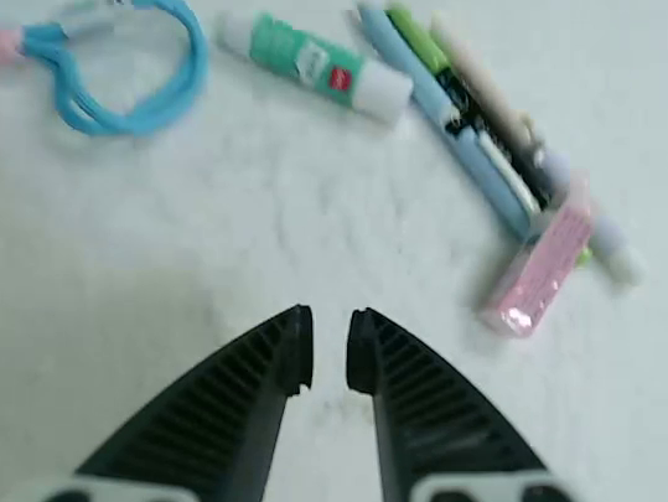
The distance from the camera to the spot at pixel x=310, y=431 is 19.0 centimetres.
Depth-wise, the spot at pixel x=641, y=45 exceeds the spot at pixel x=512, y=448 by 19.2 centimetres.
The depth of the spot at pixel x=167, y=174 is 21.8 centimetres.
